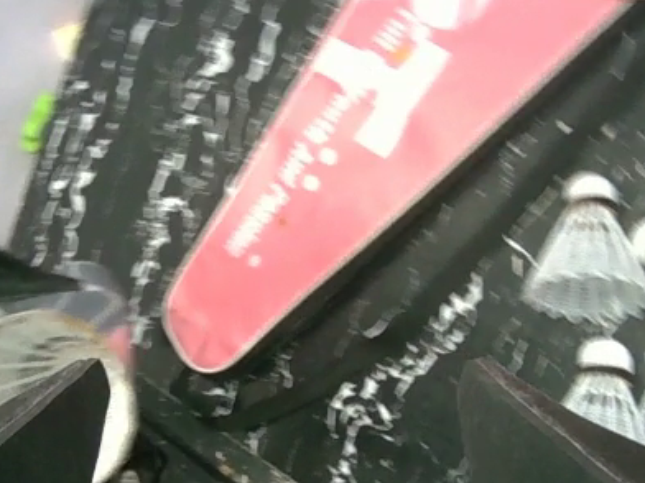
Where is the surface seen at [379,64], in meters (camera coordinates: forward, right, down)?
(0.512, 0.039, -0.124)

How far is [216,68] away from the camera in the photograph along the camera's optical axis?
25.19 inches

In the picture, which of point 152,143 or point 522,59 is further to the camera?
point 152,143

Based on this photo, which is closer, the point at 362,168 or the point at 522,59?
the point at 522,59

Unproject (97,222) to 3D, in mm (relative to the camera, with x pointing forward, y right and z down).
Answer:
(700, -224, -19)

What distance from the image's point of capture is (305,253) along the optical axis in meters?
0.526

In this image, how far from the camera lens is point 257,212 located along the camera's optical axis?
559mm

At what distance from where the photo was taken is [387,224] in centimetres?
48.8

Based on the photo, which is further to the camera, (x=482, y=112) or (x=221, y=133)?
(x=221, y=133)

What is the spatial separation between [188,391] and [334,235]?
191 mm

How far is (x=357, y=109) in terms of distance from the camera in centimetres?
51.4

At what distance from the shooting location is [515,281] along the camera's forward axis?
17.46 inches

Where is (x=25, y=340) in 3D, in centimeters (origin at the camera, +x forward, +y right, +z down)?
(23.9, -10.3, 3.4)

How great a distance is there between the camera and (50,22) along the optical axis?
0.818m

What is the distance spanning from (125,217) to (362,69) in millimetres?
286

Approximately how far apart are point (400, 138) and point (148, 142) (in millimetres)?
286

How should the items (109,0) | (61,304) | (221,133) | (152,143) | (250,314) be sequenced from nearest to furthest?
1. (61,304)
2. (250,314)
3. (221,133)
4. (152,143)
5. (109,0)

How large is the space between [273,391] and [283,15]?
1.021 feet

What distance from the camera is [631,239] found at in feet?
1.339

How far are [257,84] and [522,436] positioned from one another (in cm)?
52.9

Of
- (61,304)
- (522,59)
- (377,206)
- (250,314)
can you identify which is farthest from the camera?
(250,314)

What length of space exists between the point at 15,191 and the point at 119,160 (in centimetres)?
18.7

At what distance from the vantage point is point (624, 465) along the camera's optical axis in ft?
0.294
